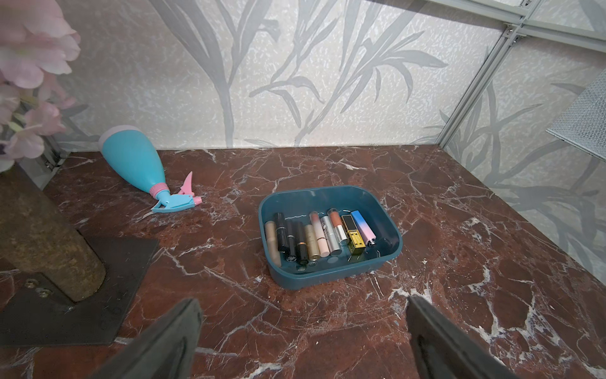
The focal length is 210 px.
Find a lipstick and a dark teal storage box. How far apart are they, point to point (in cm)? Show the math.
Lipstick: pixel (323, 246), depth ≈ 39.4 cm
Dark teal storage box: pixel (297, 203), depth ≈ 43.1 cm
Difference in the image plane ≈ 8.7 cm
Depth difference = 43.1 - 39.4 = 3.7 cm
Distance = sqrt(difference in the image plane^2 + depth difference^2) = sqrt(8.7^2 + 3.7^2) = 9.5 cm
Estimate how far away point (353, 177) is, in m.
0.590
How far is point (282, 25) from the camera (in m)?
0.476
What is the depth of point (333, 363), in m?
0.288
